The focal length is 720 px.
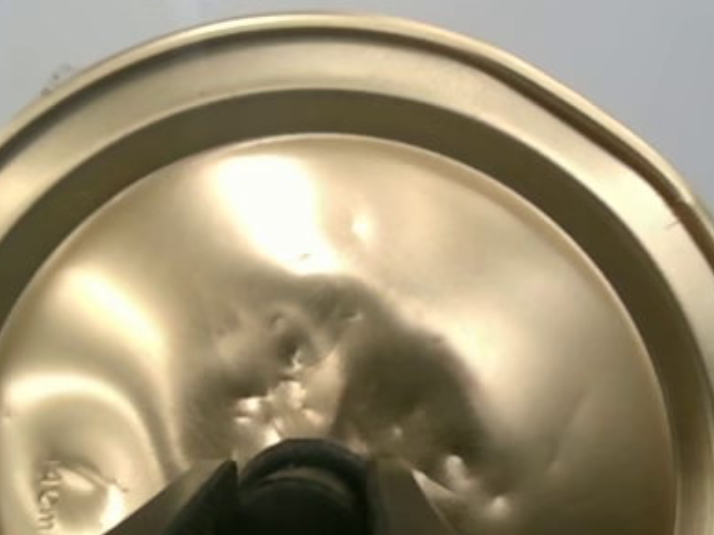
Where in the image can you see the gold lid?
[330,237]

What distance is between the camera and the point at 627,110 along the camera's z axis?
1.068 ft

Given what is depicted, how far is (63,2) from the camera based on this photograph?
347 mm

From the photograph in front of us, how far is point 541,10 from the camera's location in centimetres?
32.7

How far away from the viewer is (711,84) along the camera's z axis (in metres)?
0.322
